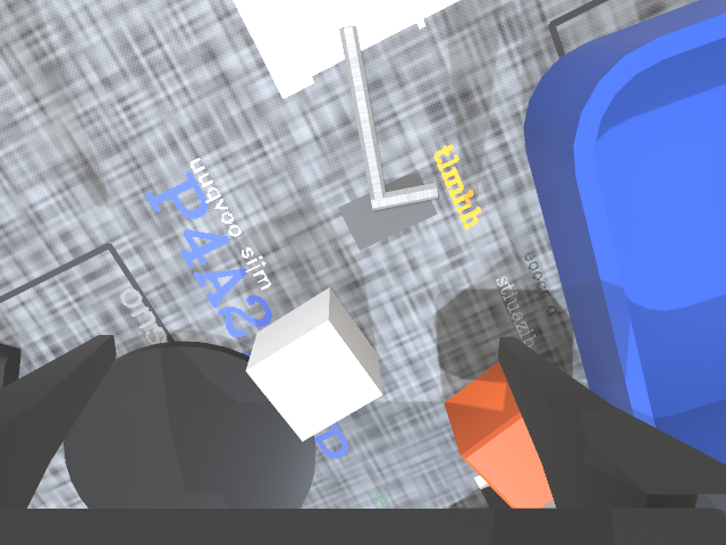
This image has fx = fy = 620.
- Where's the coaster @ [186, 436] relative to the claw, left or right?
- Left.
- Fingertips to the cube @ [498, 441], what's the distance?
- 0.066m.
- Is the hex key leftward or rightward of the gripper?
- Right.
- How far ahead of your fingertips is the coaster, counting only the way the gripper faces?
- 0.029m.
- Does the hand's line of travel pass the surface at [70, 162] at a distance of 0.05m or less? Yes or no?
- No.
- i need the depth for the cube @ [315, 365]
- 0.181m.
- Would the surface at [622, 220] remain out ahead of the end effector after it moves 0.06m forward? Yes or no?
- No.
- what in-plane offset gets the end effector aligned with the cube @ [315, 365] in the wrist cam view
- Right by 0.002m and down by 0.008m.
